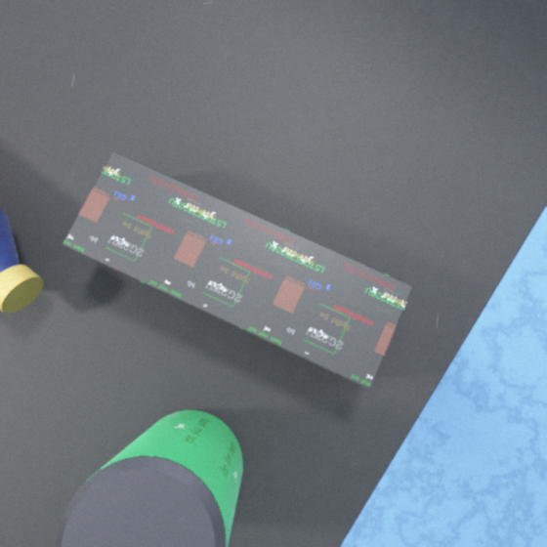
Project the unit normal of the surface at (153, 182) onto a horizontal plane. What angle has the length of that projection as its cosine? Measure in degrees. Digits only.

90

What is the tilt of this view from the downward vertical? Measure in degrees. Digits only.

8

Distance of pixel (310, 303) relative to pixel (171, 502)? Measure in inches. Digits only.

4.9

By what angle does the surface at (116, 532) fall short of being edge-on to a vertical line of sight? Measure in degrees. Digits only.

90

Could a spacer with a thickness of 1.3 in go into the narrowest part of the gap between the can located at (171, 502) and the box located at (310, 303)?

yes

